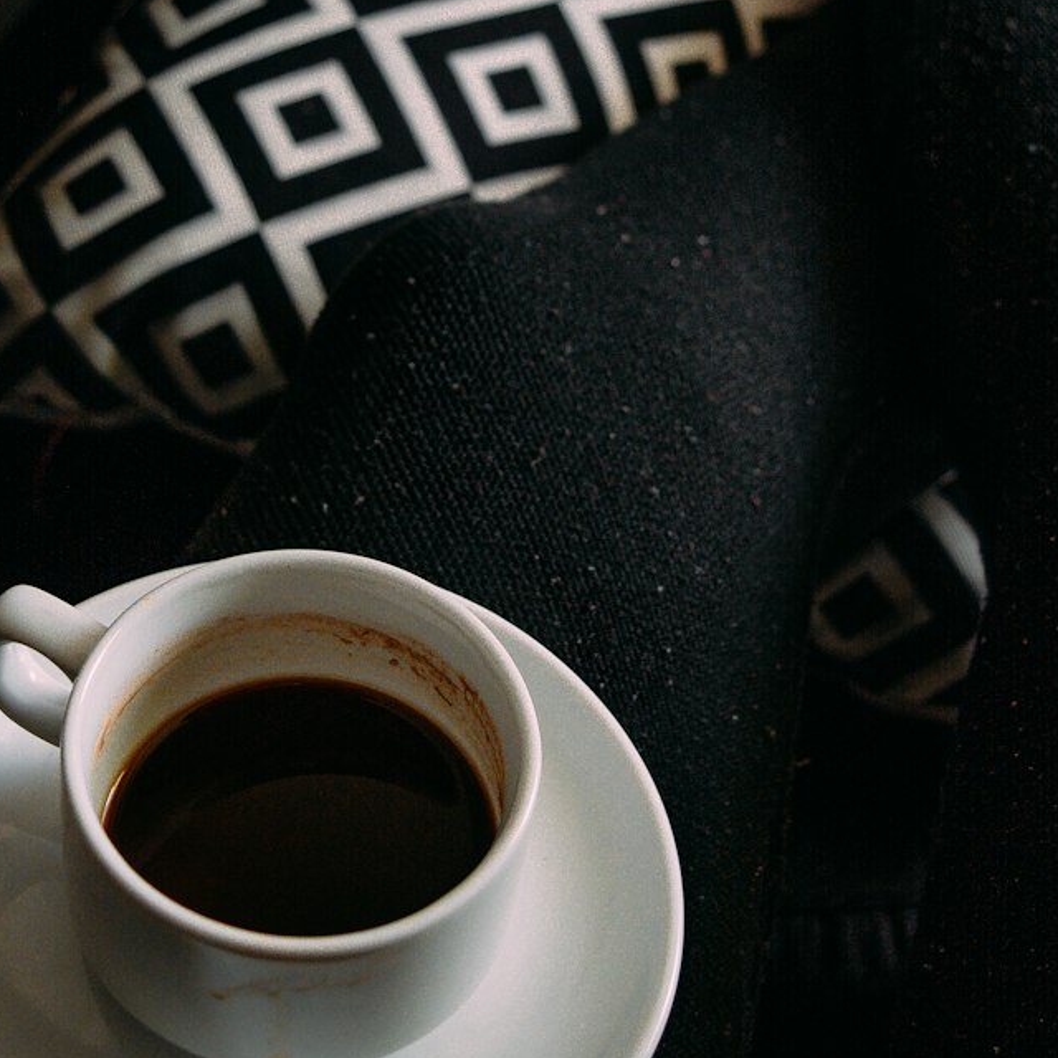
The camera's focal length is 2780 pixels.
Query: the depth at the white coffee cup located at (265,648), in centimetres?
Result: 57.6
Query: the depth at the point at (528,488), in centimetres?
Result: 67.7
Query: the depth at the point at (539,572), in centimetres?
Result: 66.2
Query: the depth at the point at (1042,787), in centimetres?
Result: 63.8
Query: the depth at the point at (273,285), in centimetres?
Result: 79.7
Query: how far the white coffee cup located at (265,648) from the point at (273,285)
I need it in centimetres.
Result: 23.0
